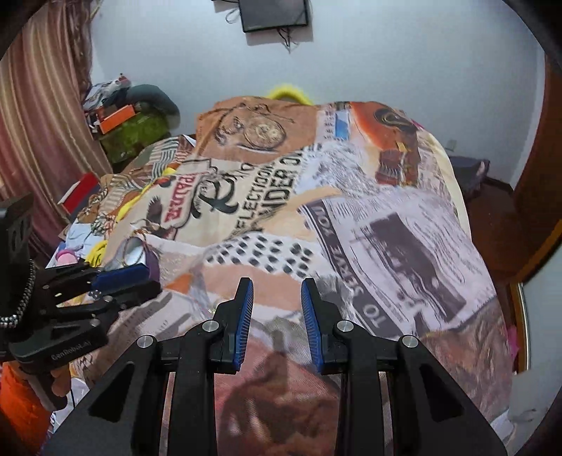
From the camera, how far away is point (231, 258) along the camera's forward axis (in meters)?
0.234

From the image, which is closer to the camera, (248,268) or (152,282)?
(152,282)

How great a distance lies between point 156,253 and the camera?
306mm

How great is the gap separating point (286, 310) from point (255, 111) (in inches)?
24.91

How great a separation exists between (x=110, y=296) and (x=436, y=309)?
299mm

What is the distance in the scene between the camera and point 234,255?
23.7cm

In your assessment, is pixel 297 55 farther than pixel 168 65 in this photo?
No

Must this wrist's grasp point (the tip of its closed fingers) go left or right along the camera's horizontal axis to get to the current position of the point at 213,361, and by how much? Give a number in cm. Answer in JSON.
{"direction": "left", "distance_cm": 2.2}

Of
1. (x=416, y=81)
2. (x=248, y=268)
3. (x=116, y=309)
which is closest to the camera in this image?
(x=116, y=309)

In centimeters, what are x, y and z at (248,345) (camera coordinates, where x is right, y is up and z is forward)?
(-2.2, -9.7, 16.7)

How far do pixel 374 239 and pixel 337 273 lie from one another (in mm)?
77

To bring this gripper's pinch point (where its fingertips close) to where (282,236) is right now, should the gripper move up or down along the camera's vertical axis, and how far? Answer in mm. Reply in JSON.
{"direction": "up", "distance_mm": 32}

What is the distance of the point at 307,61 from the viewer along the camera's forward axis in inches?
39.83

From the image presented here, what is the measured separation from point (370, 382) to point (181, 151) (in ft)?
3.712

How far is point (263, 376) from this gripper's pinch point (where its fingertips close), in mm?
76

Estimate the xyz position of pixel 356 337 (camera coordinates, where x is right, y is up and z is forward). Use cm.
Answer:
(3.1, -3.9, 7.0)

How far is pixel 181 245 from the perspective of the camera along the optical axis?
1.038ft

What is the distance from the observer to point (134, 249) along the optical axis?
29.0 centimetres

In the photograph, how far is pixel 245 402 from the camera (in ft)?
0.389

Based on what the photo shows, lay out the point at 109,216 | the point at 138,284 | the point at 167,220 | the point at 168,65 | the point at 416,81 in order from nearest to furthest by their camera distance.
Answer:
1. the point at 138,284
2. the point at 167,220
3. the point at 109,216
4. the point at 416,81
5. the point at 168,65

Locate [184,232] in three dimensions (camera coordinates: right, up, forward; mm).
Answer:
(-146, 0, 333)

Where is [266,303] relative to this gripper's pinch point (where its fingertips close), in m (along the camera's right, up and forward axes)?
(-0.008, -0.030, 0.066)

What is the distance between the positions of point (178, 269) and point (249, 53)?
141.4 centimetres

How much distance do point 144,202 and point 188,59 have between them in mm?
1428

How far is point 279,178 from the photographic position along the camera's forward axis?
379 millimetres

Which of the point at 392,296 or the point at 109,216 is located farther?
the point at 109,216

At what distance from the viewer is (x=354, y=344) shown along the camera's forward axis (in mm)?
66
